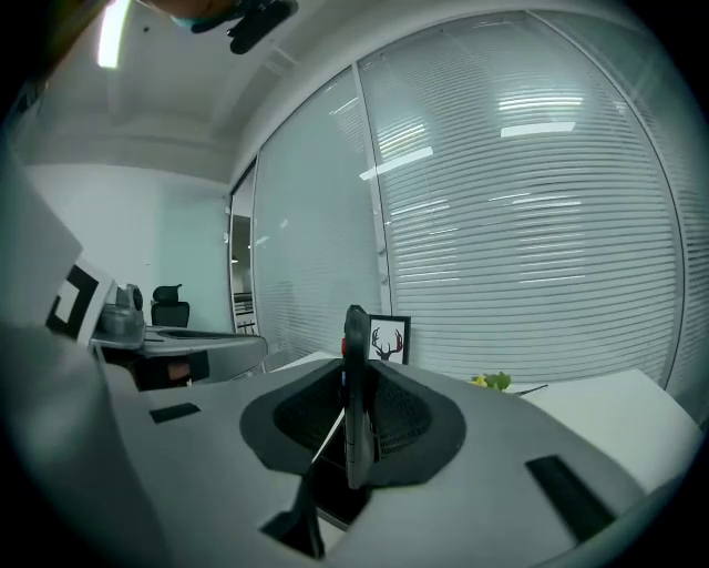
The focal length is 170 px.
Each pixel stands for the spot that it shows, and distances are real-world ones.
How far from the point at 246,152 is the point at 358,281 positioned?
2162mm

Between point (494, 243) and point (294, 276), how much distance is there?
87.1 cm

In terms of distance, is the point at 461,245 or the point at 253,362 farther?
the point at 461,245

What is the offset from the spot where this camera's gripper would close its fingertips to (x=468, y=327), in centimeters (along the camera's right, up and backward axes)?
(32.3, -8.0, -30.9)

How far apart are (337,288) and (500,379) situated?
60.7cm

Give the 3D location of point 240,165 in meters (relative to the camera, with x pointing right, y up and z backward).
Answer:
(-1.393, 1.389, -1.548)

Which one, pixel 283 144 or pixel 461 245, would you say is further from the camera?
pixel 283 144

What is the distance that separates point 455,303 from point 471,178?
0.37 m

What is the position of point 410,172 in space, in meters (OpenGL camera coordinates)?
(0.180, 0.360, -0.486)

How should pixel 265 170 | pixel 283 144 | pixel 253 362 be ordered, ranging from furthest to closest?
pixel 265 170 → pixel 283 144 → pixel 253 362

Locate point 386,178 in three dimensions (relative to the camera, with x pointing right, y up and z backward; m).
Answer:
(0.105, 0.365, -0.536)

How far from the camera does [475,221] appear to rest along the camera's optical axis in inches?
15.43

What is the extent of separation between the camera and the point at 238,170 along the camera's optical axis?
1.59 metres

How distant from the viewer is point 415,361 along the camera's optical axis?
50.3 centimetres

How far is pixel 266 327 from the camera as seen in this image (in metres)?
1.14

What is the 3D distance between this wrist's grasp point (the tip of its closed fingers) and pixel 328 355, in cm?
67.9

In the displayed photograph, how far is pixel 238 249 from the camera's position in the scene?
204.8 cm

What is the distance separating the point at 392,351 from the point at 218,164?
10.057 feet

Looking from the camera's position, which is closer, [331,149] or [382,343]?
[382,343]

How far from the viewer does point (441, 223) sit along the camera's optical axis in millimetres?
447

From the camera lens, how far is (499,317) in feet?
1.20

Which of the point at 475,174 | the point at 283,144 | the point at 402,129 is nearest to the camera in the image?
the point at 475,174

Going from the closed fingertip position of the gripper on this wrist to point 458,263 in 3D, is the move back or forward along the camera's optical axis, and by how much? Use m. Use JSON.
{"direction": "forward", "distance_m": 0.322}

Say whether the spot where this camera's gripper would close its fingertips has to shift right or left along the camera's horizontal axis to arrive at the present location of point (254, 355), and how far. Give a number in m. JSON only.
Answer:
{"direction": "left", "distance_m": 0.074}

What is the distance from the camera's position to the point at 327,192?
2.299 feet

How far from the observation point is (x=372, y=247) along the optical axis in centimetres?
58.0

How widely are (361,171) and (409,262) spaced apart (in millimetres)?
406
